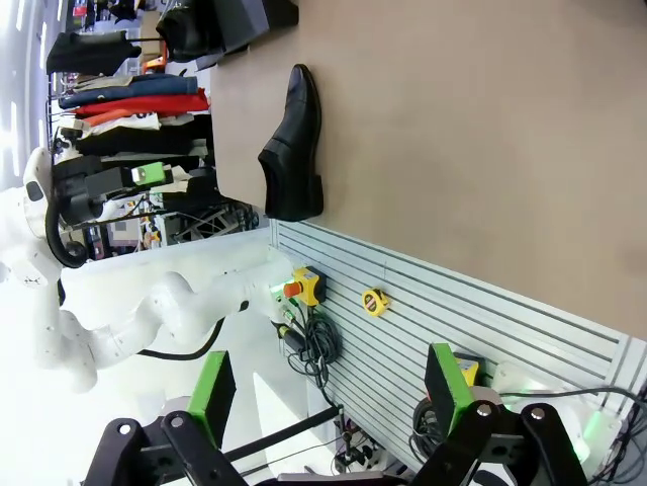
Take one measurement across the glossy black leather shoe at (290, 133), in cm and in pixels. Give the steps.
Real span ≈ 23.7 cm
Endpoints: (289, 86), (292, 221)
Span in the image = √((292 - 289)² + (221 - 86)²) = 135 px
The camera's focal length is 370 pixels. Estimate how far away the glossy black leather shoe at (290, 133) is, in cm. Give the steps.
Distance = focal length · real span / span in the image = 370 · 23.7 / 135 = 65.0 cm
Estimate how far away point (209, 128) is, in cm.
189.2
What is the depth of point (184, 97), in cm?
168.4
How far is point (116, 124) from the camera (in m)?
1.524
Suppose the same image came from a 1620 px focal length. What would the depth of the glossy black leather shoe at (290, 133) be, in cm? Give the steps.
Distance = focal length · real span / span in the image = 1620 · 23.7 / 135 = 284.4 cm
